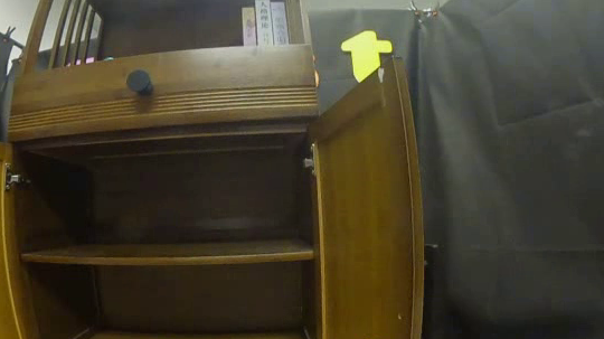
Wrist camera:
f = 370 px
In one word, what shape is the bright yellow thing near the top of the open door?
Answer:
Arrow
In the actual world, the knob at (139, 81) is how far from the shoe cabinet at (177, 225) in inches? Number only.
Answer:
18.8
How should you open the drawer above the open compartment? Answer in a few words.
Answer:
Grip the knob, pull straight out.
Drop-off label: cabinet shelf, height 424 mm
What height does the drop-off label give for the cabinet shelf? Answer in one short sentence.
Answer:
The label gives a height of 424 mm.
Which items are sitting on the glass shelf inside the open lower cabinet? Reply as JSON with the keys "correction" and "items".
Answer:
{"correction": "The shelf is wooden, not glass, and no items are visible on it.", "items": []}
Could you check which is nearer to the camera, the knob at (139, 81) or point (245, 38)?
Answer:
knob at (139, 81)
Depth estimate for point (129, 158), please. Answer in inches. Number only.
Answer:
33.6
Checking: how far is the shoe cabinet at (177, 225) from my camera right now in inches? Number only.
Answer:
33.8
